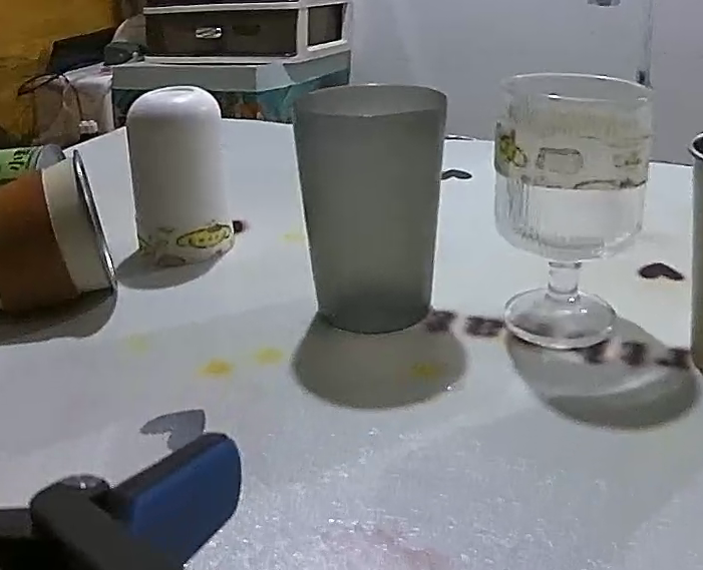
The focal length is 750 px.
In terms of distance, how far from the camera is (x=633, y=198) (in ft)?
1.031

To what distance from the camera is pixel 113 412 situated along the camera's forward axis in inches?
12.49

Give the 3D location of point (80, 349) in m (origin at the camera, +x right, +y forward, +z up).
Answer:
(-0.141, 0.369, -0.033)

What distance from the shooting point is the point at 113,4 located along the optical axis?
147.6 cm

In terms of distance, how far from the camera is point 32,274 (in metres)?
0.380

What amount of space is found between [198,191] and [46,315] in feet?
0.389

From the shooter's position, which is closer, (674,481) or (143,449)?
(674,481)

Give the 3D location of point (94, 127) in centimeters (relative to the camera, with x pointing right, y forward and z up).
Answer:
(-44.5, 120.4, 26.0)

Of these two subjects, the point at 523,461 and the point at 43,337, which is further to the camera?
the point at 43,337

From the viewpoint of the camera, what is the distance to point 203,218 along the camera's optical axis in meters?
0.455

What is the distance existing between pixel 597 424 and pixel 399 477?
3.39 inches

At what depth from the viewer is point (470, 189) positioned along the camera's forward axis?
0.565 meters

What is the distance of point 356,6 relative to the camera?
52.03 inches

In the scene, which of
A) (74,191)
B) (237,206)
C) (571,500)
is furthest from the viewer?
(237,206)

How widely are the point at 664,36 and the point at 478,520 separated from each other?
3.560 ft

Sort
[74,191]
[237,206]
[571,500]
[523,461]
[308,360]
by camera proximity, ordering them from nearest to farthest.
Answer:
[571,500] < [523,461] < [308,360] < [74,191] < [237,206]

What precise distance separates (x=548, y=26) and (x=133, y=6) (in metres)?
0.913

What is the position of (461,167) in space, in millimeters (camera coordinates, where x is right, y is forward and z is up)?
(92, 617, 99)

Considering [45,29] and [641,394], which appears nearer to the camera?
[641,394]

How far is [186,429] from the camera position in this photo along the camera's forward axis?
0.305 m

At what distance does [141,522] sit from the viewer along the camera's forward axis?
103 mm

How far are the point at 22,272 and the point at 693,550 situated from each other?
0.345m

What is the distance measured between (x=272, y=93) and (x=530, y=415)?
961 mm
